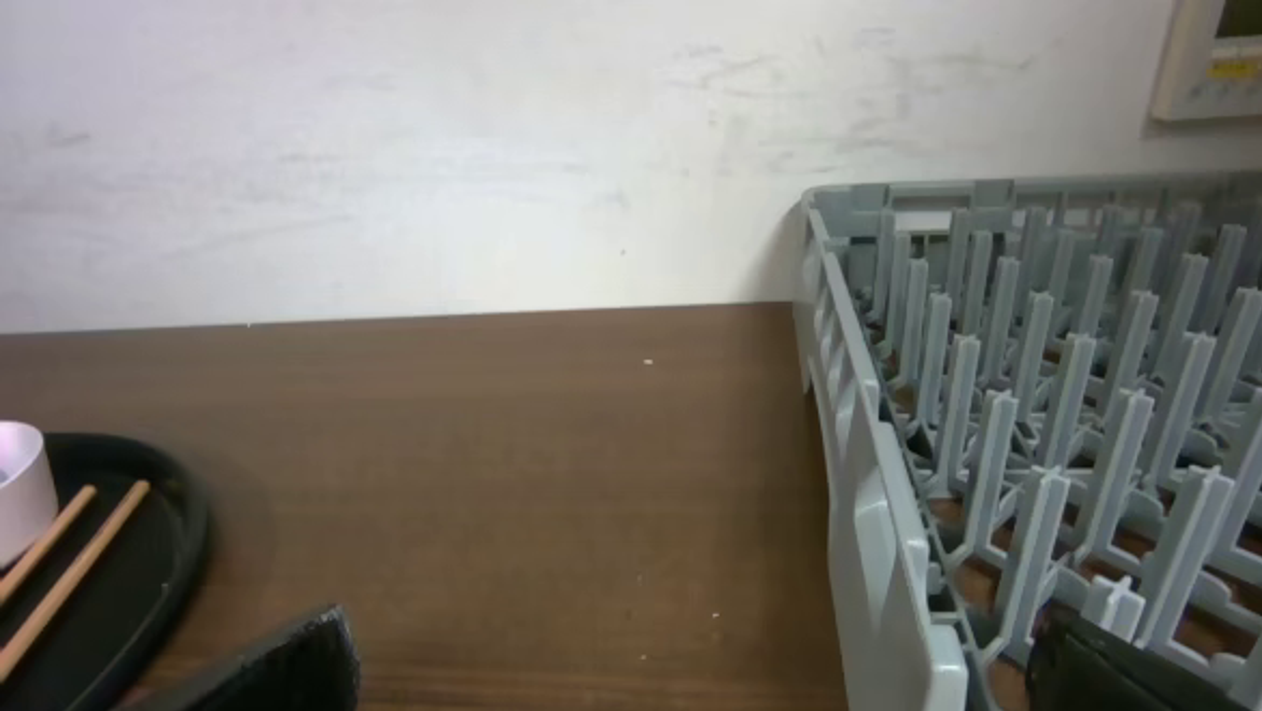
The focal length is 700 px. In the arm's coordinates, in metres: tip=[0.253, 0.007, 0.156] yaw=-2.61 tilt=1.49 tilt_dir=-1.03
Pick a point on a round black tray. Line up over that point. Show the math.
Round black tray: pixel (93, 649)
Going straight down, the gripper lands: below the image
Error right in the image ≈ -0.277 m
Error up in the image ≈ 0.145 m
Image right, in the arm's axes = (cos(yaw), sin(yaw)) = (cos(-2.61), sin(-2.61)) = (-0.862, -0.507)
Image up, in the arm's axes = (-sin(yaw), cos(yaw)) = (0.507, -0.862)
Move = error right × image right + error up × image up = -0.277 × (-0.862, -0.507) + 0.145 × (0.507, -0.862) = (0.312, 0.015) m
New position = tip + move = (0.253, 0.007) + (0.312, 0.015) = (0.565, 0.022) m
Distance to move = √(0.312² + 0.015²) = 0.312 m
Already lined up (within 0.02 m)? 0.312 ≥ 0.02, so no
